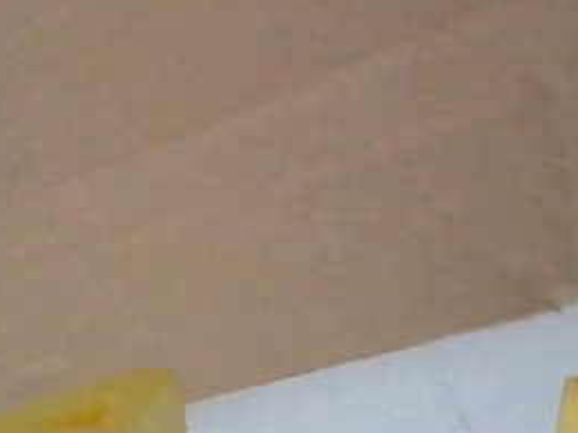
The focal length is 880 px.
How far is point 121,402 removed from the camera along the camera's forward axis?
83 mm

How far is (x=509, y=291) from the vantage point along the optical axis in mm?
152

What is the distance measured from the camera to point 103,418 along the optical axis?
0.081m

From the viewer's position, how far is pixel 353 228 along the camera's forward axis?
16.8 cm

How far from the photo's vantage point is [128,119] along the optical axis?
195 mm

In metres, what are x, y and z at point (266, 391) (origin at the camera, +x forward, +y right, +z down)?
(0.249, -0.006, 0.047)

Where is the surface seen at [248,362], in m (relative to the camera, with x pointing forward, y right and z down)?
(0.184, -0.008, 0.029)

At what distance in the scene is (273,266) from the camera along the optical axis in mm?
179

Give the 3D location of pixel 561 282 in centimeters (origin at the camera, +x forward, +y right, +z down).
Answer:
(14.7, 4.6, 1.1)

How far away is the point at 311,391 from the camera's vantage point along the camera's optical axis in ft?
0.794

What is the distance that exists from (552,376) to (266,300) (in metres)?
0.075

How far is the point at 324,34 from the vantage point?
167 millimetres

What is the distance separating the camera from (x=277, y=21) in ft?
0.565
